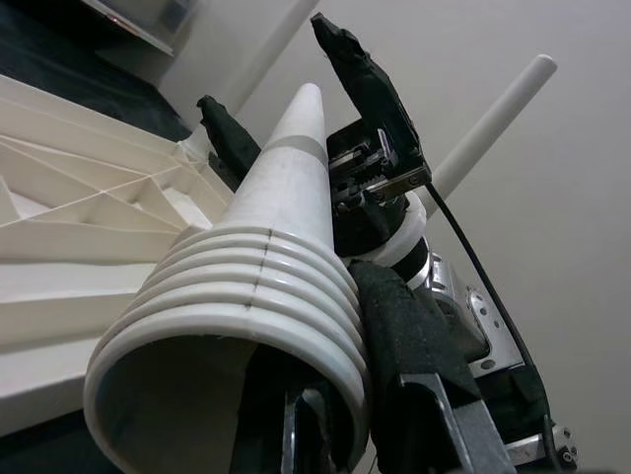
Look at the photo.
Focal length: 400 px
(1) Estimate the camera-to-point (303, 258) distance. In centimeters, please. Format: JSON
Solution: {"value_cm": 6.7}
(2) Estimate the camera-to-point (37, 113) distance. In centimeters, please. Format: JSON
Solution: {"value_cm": 35.3}
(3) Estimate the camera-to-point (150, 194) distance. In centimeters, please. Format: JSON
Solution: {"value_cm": 41.0}
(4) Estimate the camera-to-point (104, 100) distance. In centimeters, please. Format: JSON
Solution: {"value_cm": 57.1}
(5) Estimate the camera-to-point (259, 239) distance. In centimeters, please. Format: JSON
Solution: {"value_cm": 6.7}
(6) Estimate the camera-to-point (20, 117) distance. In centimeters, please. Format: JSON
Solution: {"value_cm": 34.1}
